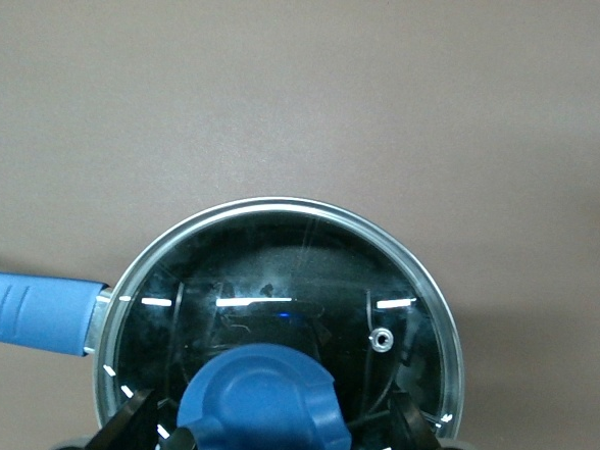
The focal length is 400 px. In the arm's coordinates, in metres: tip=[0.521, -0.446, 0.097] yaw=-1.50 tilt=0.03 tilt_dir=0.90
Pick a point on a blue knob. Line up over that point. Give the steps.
Blue knob: at (266, 409)
Spot straight below the gripper: (275, 398)
Gap right in the picture ≈ 0.000 m
Gap up in the picture ≈ 0.011 m (as if seen from straight overhead; perspective puts the point's pixel below the landing spot)
Picture right, in the arm's axes = (cos(yaw), sin(yaw)) = (cos(-1.50), sin(-1.50)) = (0.071, -0.997)
Picture up, in the arm's axes = (-sin(yaw), cos(yaw)) = (0.997, 0.071)
Move = gap right * picture right + gap up * picture up = 0.000 * (0.071, -0.997) + 0.011 * (0.997, 0.071) = (0.011, 0.001) m
New position = tip + move = (0.521, -0.446) + (0.011, 0.001) = (0.532, -0.445) m
Distance to move = sqrt(0.011^2 + 0.001^2) = 0.011 m
Already lined up (within 0.02 m)? 0.011 < 0.02, so yes
